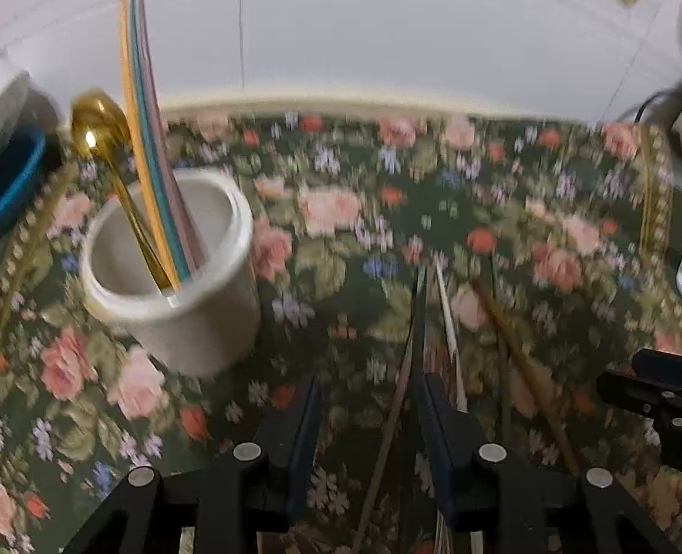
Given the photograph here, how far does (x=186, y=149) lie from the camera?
0.34m

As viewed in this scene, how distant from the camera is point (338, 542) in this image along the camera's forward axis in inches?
6.37

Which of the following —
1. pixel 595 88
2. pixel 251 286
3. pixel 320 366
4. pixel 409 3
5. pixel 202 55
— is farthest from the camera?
pixel 595 88

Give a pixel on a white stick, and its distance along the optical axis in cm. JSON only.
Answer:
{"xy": [450, 326], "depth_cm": 24.5}

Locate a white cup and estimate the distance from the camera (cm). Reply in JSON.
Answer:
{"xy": [179, 296], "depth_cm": 14.0}

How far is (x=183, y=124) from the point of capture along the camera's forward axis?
1.096 ft

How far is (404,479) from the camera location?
186 mm

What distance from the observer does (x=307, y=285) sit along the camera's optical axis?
0.26 metres

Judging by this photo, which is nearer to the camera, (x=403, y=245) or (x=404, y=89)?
(x=403, y=245)

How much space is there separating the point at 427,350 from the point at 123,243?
0.20 m

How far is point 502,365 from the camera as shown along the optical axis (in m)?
0.23

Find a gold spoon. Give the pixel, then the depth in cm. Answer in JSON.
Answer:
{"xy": [98, 121], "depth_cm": 15.7}

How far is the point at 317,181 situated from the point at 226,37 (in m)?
0.17

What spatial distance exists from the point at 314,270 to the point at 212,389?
0.11 meters

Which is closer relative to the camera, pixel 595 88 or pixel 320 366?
pixel 320 366

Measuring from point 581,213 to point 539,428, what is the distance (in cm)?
26.1

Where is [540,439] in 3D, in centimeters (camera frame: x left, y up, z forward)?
(-13.4, -10.9, 19.8)

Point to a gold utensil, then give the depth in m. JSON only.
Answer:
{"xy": [517, 350], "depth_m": 0.231}

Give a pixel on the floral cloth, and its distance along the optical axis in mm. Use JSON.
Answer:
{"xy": [347, 197], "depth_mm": 306}

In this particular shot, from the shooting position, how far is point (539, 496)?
0.06 metres

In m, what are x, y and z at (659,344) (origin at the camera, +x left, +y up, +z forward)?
(-0.313, -0.063, 0.247)

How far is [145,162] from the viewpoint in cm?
16.7
